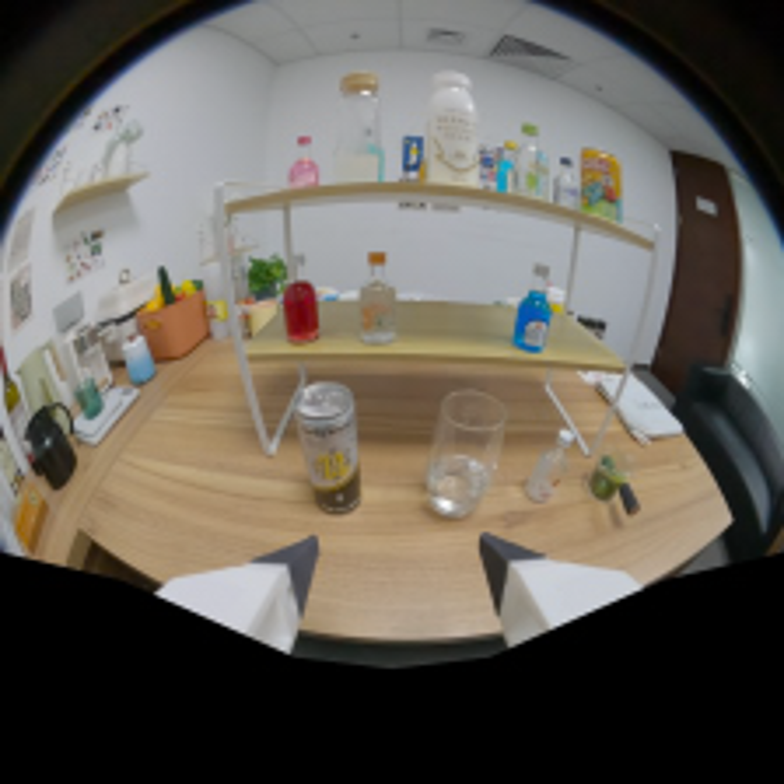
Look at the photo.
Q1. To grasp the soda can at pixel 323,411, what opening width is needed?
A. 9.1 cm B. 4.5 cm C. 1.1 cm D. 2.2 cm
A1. B. 4.5 cm

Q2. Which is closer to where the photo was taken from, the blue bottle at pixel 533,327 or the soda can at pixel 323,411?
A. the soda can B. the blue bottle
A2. A. the soda can

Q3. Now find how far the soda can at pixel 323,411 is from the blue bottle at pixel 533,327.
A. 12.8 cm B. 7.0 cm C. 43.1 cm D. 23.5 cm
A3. D. 23.5 cm

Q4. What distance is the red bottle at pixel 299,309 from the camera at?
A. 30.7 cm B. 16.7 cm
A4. A. 30.7 cm

